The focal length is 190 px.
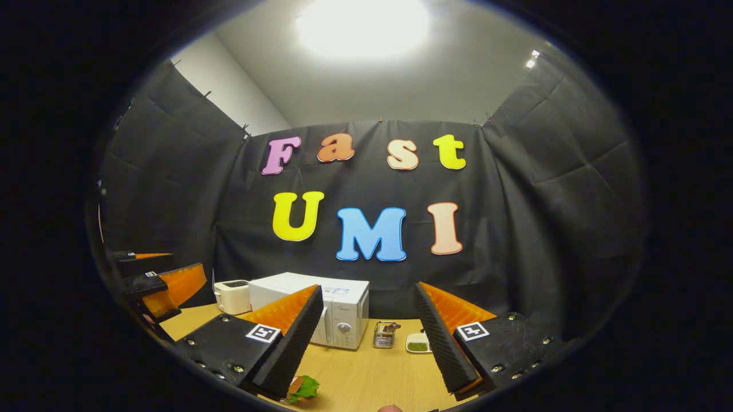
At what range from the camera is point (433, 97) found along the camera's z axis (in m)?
1.842

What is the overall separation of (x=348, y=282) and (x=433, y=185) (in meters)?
0.686

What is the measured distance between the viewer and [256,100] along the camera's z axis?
5.611 feet

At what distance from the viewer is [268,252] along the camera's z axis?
0.905 metres

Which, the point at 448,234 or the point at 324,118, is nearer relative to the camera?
the point at 448,234

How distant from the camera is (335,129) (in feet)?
3.657

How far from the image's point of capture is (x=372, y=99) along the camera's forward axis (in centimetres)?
201.6

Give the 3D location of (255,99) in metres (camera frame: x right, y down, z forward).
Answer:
(-1.504, -1.681, 1.684)

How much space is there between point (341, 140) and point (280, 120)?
75.07 inches

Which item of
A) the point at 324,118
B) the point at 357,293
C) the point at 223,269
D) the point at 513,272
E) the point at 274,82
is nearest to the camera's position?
the point at 357,293

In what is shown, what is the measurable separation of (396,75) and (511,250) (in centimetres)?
222.7

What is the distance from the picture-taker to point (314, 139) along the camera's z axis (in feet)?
3.611

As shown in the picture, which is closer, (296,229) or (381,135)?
(296,229)

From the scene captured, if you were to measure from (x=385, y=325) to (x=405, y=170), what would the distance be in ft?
2.760

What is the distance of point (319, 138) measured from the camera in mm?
1099

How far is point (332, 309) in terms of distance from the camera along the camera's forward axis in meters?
0.462

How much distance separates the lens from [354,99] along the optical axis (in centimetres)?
202.8

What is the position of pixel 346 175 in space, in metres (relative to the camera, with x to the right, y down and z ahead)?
(-0.117, -0.219, 0.996)

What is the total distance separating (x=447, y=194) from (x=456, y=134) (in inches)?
19.82

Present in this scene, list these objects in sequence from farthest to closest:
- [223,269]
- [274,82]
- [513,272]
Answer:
1. [274,82]
2. [223,269]
3. [513,272]

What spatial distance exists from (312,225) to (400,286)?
56.0 centimetres

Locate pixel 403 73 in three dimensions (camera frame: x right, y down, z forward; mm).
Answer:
(409, -1786, 1537)

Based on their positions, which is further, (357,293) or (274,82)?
(274,82)
